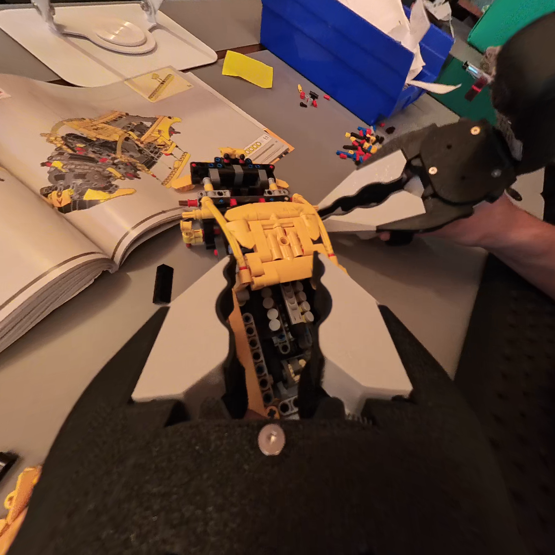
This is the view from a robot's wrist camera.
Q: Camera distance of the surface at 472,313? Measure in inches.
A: 10.4
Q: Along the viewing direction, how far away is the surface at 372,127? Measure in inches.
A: 15.5
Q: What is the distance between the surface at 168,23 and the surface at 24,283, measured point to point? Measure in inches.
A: 18.6
